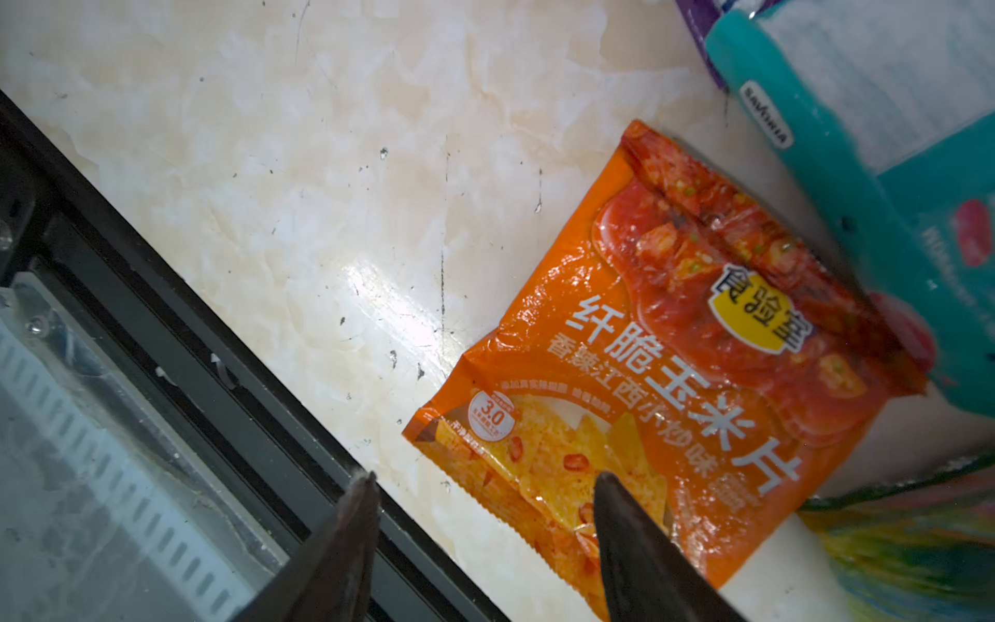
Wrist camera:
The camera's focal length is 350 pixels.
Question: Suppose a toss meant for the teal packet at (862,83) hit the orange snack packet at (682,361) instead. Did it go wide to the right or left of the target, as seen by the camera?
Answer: left

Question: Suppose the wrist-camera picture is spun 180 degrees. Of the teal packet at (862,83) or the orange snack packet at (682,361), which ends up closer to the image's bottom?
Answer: the teal packet

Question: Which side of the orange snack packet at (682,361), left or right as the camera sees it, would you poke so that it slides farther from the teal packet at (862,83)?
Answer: right

